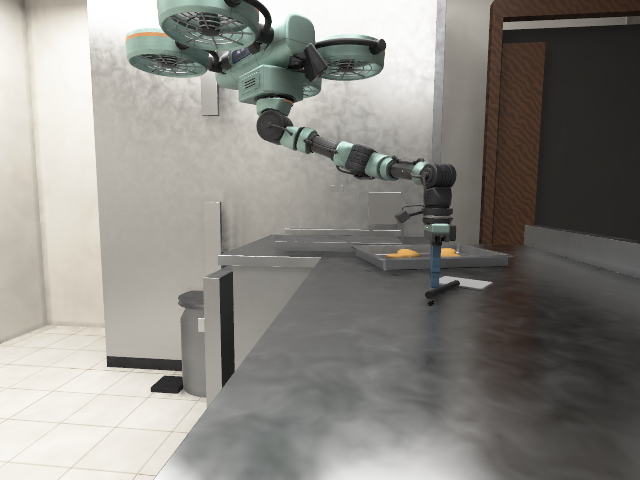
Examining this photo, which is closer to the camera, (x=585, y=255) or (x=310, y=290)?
(x=310, y=290)

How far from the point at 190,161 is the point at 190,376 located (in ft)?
4.243

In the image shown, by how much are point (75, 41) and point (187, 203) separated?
6.476 feet

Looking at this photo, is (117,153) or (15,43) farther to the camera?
(15,43)

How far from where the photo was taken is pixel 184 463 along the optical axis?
0.334m

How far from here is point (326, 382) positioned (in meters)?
0.482

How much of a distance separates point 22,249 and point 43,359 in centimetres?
103.9

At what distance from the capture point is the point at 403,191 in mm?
2314

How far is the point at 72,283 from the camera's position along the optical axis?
3.458m

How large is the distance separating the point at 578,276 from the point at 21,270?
385.8 centimetres

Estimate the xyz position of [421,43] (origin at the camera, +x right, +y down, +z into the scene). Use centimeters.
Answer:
(57.3, -110.9, 221.7)

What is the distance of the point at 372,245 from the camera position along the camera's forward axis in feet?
5.095

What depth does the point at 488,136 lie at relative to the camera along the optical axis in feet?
7.923

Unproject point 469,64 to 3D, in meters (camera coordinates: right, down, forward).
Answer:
(1.102, -1.294, 2.894)

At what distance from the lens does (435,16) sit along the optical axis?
2.194 meters

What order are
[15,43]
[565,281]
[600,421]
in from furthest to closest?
[15,43] → [565,281] → [600,421]

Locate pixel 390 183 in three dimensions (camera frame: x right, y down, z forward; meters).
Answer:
(0.416, -0.333, 2.317)

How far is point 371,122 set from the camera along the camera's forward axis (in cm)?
229.4

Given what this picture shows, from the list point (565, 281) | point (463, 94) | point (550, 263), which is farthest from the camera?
point (463, 94)

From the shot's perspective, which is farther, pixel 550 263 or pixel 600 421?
pixel 550 263

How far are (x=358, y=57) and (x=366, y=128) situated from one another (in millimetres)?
1135

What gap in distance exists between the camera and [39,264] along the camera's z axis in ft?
11.263

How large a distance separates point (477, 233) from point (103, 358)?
9.528 feet
